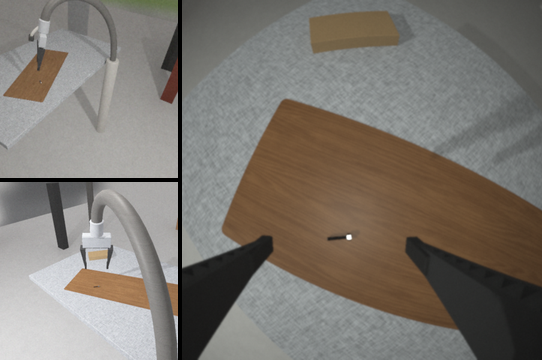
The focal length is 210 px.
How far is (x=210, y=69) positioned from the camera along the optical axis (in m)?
1.127

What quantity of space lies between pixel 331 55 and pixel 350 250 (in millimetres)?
295

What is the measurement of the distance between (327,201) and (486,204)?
22.1 cm

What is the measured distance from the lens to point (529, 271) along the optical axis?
24.1 centimetres

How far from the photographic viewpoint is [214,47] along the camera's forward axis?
1.174 m

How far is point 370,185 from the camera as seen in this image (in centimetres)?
25.5

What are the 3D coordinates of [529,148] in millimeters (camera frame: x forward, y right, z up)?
(279, 296, 53)

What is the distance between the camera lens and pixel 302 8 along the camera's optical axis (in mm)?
320

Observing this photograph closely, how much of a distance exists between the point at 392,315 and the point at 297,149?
252 mm

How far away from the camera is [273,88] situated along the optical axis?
0.913ft

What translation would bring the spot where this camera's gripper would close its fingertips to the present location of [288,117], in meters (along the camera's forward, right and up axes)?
(0.133, -0.086, 0.134)

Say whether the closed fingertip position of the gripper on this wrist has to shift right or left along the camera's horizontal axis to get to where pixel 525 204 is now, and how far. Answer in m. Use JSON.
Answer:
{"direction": "right", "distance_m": 0.278}

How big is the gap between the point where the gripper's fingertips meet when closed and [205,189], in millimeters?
244

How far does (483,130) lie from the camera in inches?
11.00

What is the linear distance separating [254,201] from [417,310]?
10.19 inches

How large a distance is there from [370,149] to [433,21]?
0.322 meters

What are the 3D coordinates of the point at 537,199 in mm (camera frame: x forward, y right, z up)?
(264, 298, -33)

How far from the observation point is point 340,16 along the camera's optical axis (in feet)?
0.926

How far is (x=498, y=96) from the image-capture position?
0.967 ft

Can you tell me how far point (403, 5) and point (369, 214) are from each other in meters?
0.432

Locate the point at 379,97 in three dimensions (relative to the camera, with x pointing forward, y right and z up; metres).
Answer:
(0.280, 0.027, 0.118)
